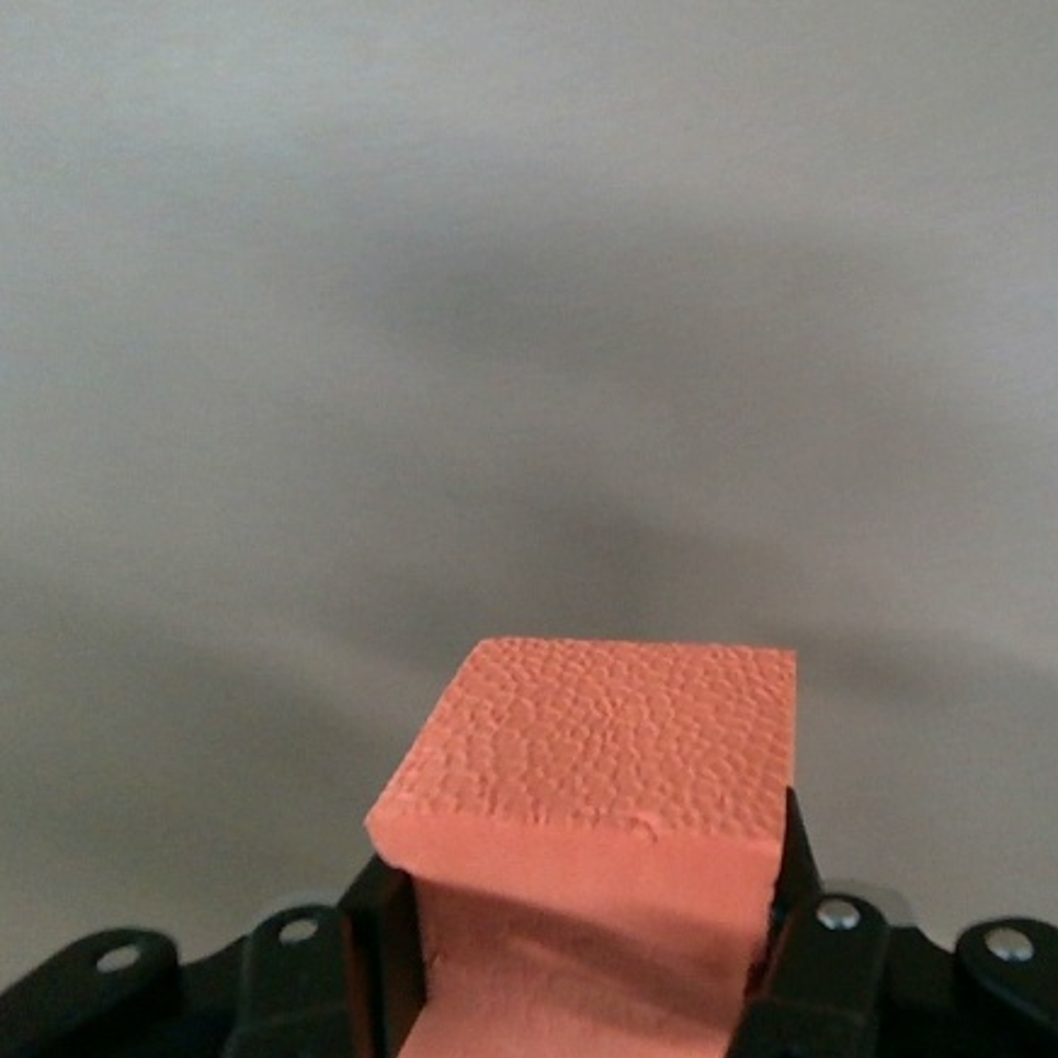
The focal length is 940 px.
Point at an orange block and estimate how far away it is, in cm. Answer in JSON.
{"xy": [581, 811], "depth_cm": 12.4}
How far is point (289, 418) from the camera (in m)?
0.277
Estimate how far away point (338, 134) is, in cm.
25.7
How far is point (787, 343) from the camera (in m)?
0.236
